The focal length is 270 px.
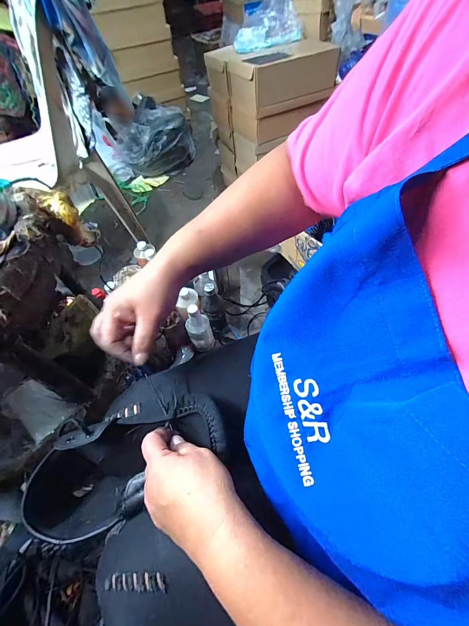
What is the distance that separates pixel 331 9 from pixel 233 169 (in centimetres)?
57.8

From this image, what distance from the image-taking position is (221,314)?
83.8 cm

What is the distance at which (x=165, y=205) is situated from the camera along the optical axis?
1.316m

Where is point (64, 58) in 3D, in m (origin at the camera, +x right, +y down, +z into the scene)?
(-0.391, -0.585, 0.631)

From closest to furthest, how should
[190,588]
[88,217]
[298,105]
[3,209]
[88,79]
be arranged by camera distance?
[190,588]
[3,209]
[88,79]
[298,105]
[88,217]

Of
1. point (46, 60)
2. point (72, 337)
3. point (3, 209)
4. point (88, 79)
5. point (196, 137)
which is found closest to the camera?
point (3, 209)

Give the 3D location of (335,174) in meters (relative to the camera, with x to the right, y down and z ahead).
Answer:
(0.089, -0.122, 0.243)

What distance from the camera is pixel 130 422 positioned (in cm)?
30.4

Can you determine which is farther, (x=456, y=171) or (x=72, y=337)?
(x=72, y=337)

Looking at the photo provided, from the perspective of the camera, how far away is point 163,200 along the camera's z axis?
4.355 feet

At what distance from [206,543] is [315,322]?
0.184 meters

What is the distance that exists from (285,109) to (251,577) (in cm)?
113.0

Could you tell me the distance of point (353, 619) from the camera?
169 mm

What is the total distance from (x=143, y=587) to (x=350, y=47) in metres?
1.377

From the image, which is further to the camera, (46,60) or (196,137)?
(196,137)

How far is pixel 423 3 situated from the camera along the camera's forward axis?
151mm

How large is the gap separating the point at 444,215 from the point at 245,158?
1.035m

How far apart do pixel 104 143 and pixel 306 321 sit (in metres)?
1.600

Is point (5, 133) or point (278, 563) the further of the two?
point (5, 133)

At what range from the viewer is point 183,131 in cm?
143.6

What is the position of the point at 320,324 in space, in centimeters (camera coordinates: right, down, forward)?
(5.9, 0.8, 18.9)

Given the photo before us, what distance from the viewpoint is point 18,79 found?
1.195 meters

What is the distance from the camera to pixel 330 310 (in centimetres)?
18.3
